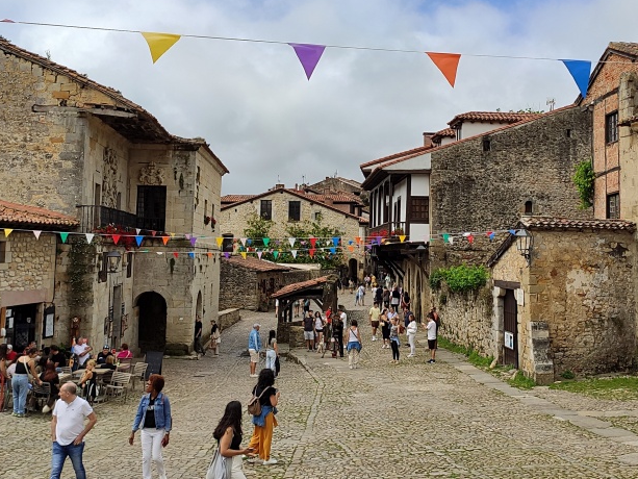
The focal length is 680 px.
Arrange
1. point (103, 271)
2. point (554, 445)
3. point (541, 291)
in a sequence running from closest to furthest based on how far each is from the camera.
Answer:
point (554, 445), point (541, 291), point (103, 271)

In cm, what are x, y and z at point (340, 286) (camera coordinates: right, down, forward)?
(172, 354, 5125)

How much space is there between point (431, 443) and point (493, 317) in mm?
9250

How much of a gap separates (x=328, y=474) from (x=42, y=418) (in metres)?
6.97

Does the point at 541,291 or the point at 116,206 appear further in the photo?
the point at 116,206

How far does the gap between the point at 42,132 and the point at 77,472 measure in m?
13.8

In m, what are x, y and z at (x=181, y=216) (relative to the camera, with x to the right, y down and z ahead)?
(-5.03, -0.89, 25.91)

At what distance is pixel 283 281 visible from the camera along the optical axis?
136ft

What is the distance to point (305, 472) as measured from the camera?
925cm

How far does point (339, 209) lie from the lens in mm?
51793

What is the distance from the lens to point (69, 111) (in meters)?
19.9

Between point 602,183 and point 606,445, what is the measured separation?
11.7 meters

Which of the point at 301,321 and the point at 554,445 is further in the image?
the point at 301,321

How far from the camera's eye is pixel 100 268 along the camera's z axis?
20312mm

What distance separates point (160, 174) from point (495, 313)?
1355 centimetres

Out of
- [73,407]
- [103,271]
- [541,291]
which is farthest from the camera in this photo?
[103,271]

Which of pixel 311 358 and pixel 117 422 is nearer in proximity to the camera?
pixel 117 422

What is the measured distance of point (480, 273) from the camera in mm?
21642

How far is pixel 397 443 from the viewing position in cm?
1079

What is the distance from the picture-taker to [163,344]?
2629 cm

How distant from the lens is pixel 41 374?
14.9 metres

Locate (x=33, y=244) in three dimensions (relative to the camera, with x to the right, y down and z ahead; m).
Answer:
(-7.01, 0.10, 17.78)

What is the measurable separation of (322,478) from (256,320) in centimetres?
2986
